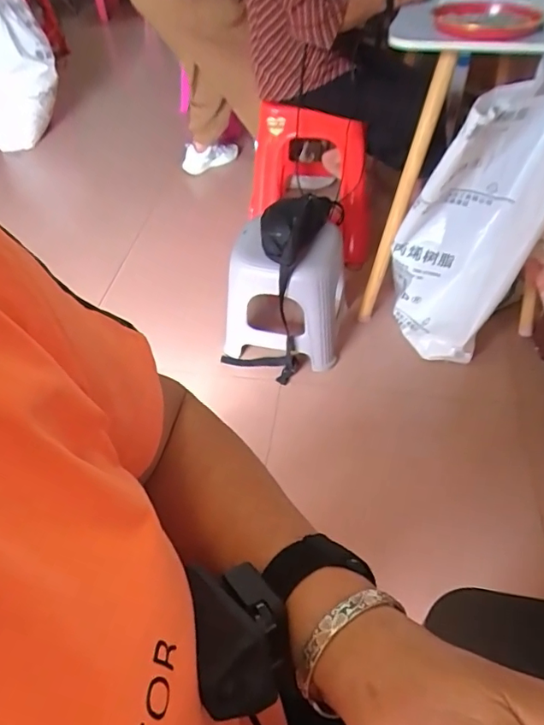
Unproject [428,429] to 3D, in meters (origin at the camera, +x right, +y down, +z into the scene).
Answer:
(0.401, 0.171, 1.302)

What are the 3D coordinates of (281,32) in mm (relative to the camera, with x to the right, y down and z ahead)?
(22, -731, 1130)

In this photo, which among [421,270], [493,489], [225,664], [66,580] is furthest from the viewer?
[421,270]

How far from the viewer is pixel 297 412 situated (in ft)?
4.575

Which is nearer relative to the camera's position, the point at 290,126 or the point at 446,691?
the point at 446,691

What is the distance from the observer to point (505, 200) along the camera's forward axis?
4.068 feet

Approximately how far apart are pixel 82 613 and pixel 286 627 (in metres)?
0.091

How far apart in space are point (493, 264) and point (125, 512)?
1.213m

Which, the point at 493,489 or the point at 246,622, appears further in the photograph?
the point at 493,489

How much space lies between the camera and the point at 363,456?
1349 millimetres

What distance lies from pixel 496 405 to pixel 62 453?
51.57 inches

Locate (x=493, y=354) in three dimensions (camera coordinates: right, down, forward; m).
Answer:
(0.609, -0.022, 1.398)

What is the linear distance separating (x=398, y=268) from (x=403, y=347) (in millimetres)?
220

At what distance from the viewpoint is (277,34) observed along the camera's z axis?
114.9cm

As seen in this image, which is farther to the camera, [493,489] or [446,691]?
[493,489]

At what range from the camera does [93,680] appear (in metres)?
0.154

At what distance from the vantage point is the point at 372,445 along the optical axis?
1339mm

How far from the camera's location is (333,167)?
64.02 inches

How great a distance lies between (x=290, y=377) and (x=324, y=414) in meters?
0.134

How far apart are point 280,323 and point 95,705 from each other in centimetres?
116.6

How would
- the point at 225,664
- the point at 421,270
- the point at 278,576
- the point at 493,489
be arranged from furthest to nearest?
the point at 421,270 > the point at 493,489 > the point at 278,576 > the point at 225,664

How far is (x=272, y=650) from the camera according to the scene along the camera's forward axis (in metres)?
0.207

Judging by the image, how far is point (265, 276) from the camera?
1.215m
